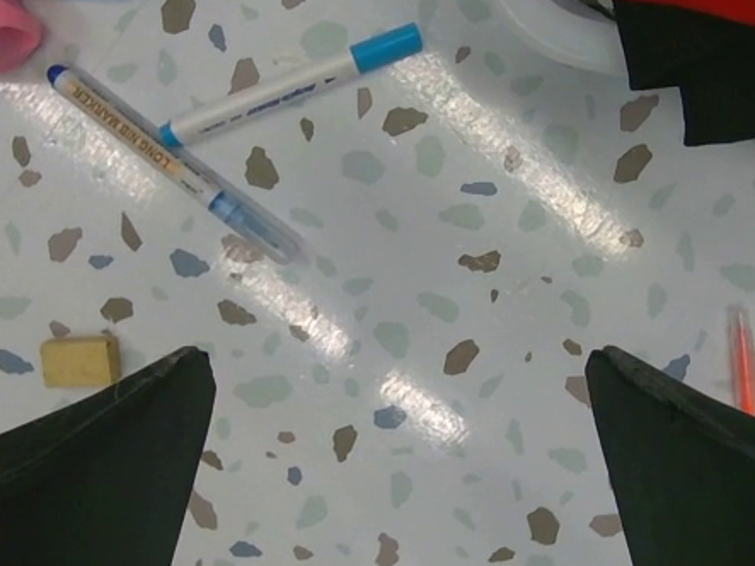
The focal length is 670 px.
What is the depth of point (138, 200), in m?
0.311
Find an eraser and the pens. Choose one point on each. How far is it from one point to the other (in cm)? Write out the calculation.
Eraser: pixel (77, 360), depth: about 31.4 cm
Pens: pixel (290, 82), depth: about 29.1 cm
Difference across the image: about 16.2 cm
Depth difference = 31.4 - 29.1 = 2.3 cm
Straight-line distance = sqrt(difference across the image^2 + depth difference^2) = sqrt(16.2^2 + 2.3^2) = 16.4 cm
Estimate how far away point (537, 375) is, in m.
0.323
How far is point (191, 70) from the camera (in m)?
0.301
